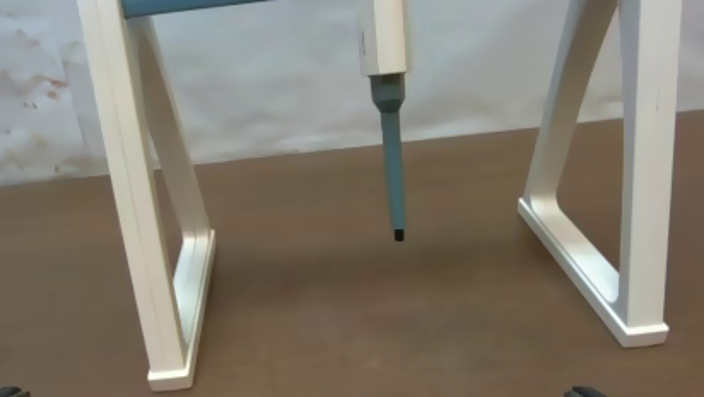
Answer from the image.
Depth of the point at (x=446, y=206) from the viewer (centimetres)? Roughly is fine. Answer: The depth is 50 centimetres.
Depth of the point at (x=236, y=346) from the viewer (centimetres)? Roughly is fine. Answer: The depth is 35 centimetres.
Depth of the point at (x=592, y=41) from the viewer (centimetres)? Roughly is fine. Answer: The depth is 36 centimetres.
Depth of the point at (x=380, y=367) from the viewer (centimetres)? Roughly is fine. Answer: The depth is 33 centimetres.
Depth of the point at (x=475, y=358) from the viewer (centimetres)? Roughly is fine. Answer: The depth is 34 centimetres.
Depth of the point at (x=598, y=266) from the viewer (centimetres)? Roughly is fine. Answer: The depth is 39 centimetres.
